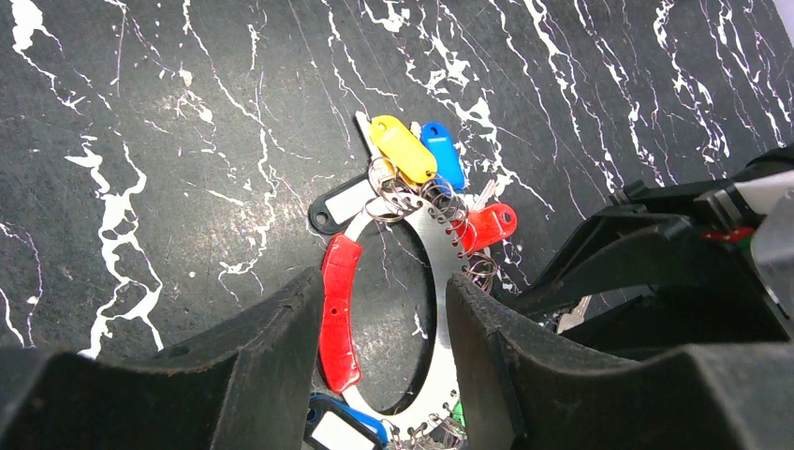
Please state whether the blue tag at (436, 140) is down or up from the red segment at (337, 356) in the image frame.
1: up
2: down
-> 1
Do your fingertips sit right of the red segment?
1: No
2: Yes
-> 2
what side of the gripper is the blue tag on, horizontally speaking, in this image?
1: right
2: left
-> 1
